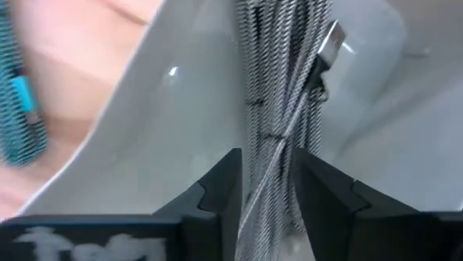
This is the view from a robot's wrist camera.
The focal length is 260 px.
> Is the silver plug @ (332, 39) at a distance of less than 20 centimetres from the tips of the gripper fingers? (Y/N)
Y
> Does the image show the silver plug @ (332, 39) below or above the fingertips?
above
